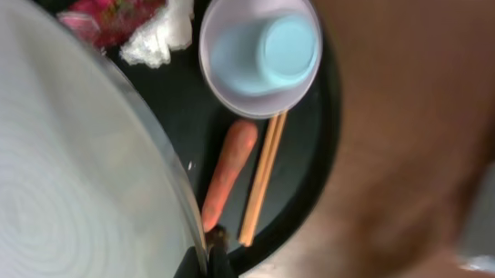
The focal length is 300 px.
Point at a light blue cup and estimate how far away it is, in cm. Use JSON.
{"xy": [264, 55], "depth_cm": 22.4}
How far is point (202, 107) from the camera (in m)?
0.309
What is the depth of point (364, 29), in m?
0.355
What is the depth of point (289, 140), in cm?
34.8
